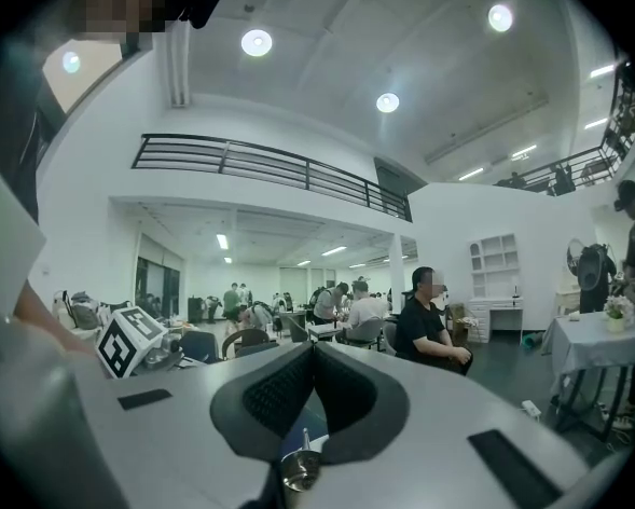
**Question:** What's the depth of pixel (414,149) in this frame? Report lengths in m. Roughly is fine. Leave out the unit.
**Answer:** 5.42

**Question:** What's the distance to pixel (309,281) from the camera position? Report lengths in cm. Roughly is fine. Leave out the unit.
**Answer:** 693

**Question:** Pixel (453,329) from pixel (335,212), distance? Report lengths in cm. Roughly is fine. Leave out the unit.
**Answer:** 348

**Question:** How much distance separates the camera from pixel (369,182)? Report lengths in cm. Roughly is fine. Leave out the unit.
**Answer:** 432

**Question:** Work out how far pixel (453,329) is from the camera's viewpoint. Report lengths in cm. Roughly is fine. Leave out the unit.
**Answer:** 265

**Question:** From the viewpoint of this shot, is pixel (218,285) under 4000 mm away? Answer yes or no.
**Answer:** No

